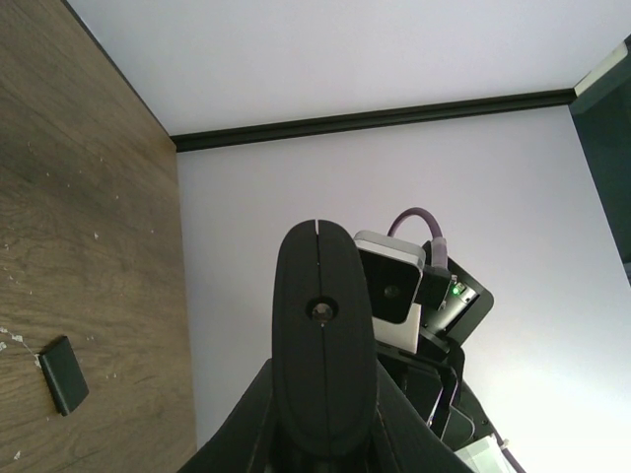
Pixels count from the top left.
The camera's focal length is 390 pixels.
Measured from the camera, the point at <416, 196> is 86.7 cm away.
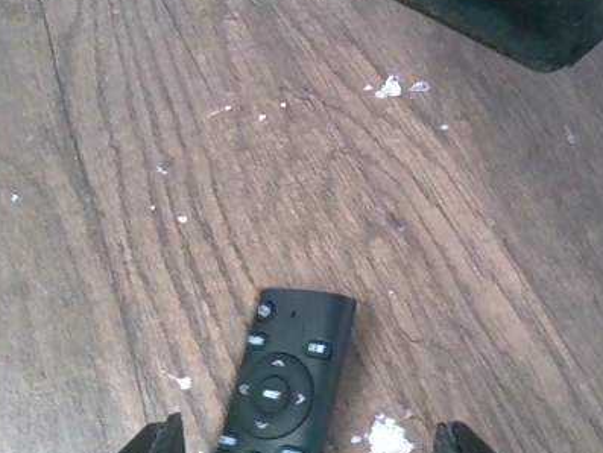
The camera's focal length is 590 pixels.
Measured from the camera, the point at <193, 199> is 25.7 cm away.
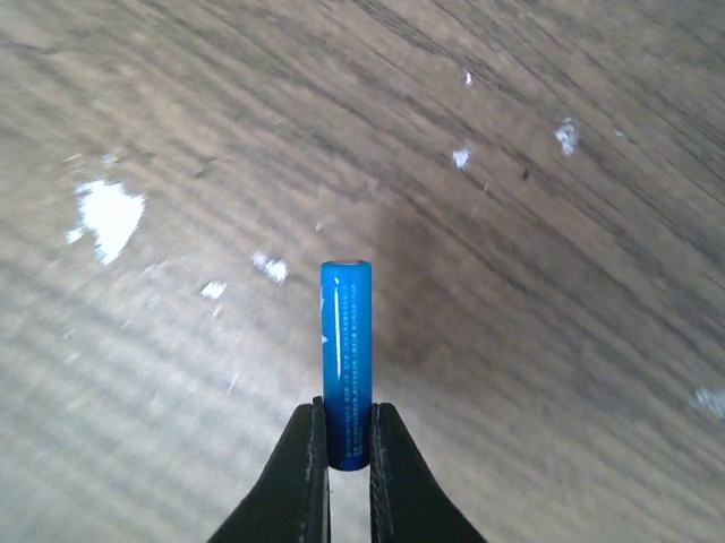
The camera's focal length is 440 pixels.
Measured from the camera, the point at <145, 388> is 12.0 cm away.
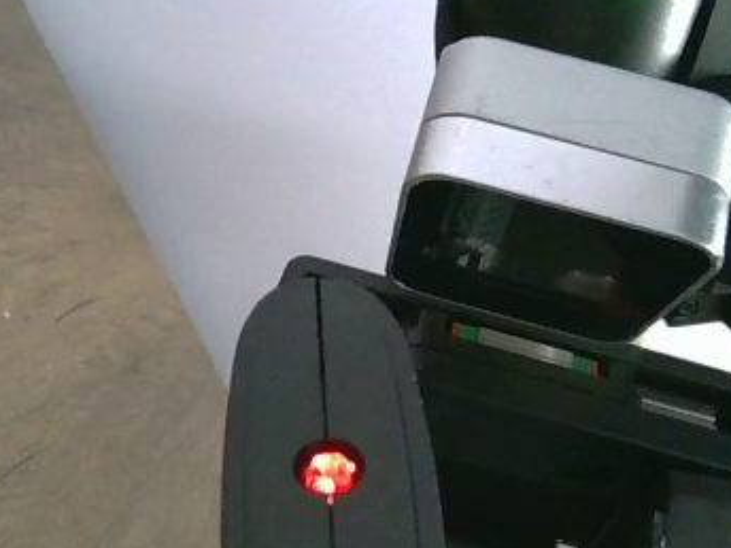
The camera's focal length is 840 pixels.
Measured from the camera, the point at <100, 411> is 49.7 cm away.
